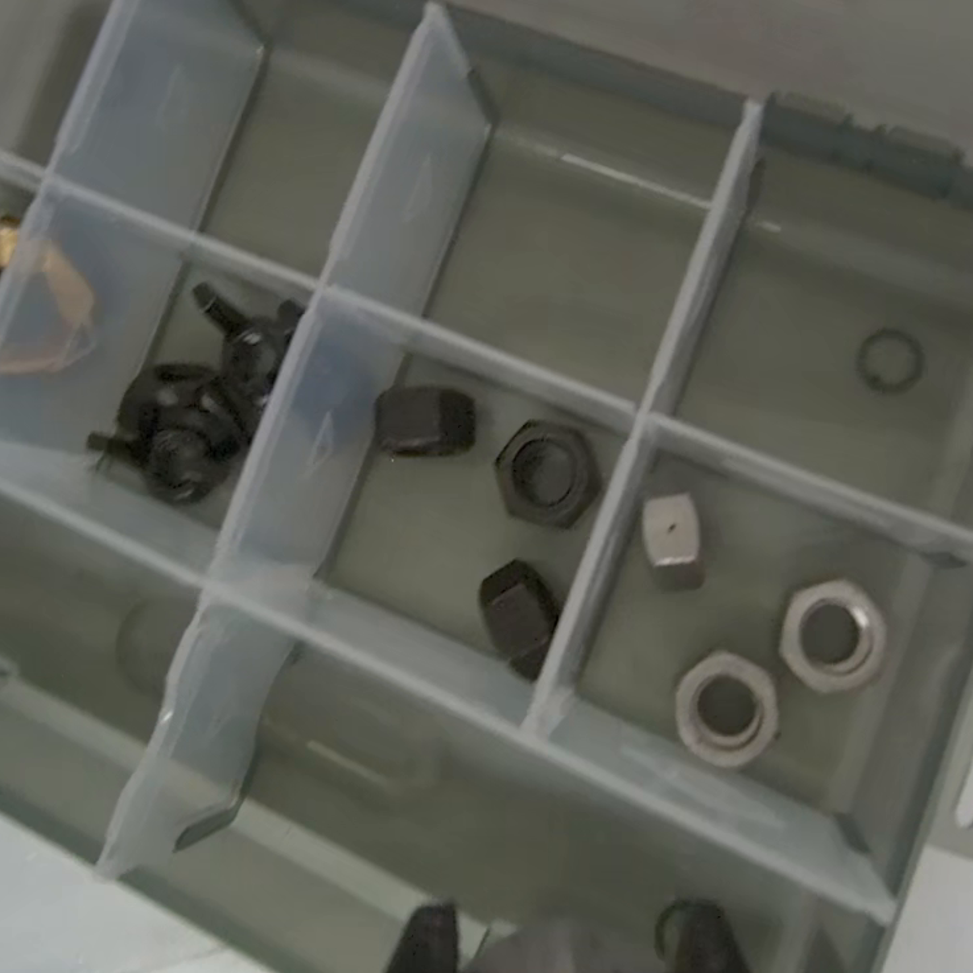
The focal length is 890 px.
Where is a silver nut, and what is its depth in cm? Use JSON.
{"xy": [832, 617], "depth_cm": 21.4}
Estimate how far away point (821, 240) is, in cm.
22.7
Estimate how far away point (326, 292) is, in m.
0.189
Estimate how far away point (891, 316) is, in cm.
22.4
